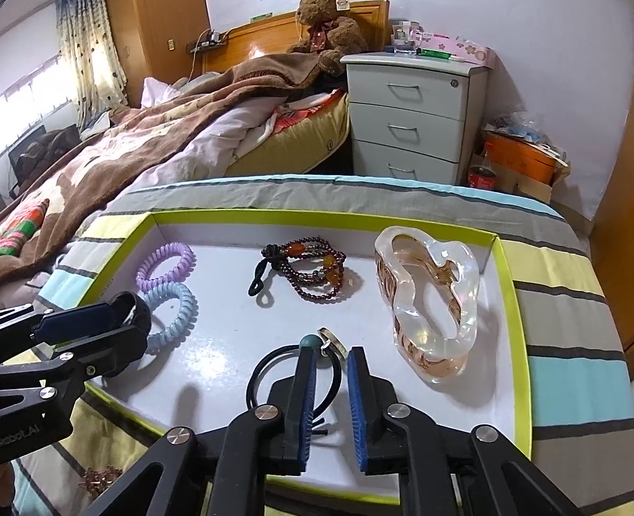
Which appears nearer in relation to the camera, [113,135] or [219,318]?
[219,318]

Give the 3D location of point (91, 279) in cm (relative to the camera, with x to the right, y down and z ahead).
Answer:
(-23.5, 1.6, 22.8)

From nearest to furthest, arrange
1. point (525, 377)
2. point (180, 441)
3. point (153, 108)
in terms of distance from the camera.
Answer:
point (180, 441)
point (525, 377)
point (153, 108)

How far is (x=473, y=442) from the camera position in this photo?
5.5 cm

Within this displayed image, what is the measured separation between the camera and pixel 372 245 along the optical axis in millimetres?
190

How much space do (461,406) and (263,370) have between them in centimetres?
10.7

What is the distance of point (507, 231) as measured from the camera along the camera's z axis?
204 mm

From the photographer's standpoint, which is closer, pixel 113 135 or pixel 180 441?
pixel 180 441

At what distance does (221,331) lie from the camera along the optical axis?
0.167 meters

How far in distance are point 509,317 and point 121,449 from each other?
0.235 metres

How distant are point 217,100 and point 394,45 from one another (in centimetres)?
66.9

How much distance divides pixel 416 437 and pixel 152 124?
1.388 m

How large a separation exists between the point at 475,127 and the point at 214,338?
1.046 metres

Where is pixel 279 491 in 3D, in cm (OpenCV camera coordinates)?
(-1.9, 10.6, 9.8)

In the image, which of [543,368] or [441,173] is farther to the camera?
[441,173]

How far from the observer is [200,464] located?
0.190ft

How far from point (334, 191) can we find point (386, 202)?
5.1 centimetres

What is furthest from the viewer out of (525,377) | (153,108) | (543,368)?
(153,108)

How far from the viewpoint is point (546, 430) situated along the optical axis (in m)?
0.094

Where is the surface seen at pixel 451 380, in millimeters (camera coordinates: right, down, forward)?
(70, 62, 127)

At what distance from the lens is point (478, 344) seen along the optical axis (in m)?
0.139

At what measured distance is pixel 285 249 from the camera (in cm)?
19.3

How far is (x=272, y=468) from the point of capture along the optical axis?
59mm
